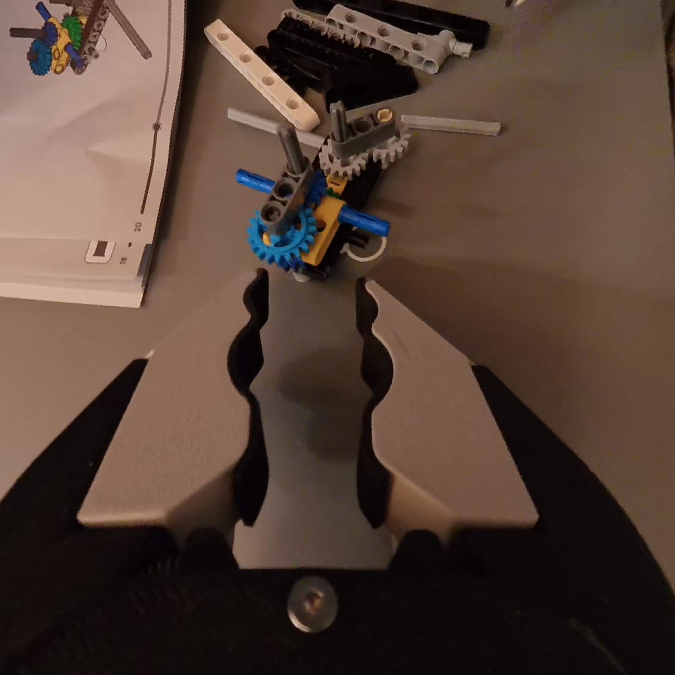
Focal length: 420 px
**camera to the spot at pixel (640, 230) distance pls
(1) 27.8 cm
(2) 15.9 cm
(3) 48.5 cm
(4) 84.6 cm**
(2)

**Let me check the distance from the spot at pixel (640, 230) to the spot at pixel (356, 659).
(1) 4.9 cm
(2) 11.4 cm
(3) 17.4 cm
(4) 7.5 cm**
(3)

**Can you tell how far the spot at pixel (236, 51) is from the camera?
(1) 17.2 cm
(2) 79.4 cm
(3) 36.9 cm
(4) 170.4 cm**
(1)

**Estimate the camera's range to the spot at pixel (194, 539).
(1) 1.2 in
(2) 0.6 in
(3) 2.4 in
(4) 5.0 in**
(3)

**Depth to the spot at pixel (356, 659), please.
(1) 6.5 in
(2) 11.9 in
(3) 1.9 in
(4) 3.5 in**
(3)

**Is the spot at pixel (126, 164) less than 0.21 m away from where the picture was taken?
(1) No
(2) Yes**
(2)

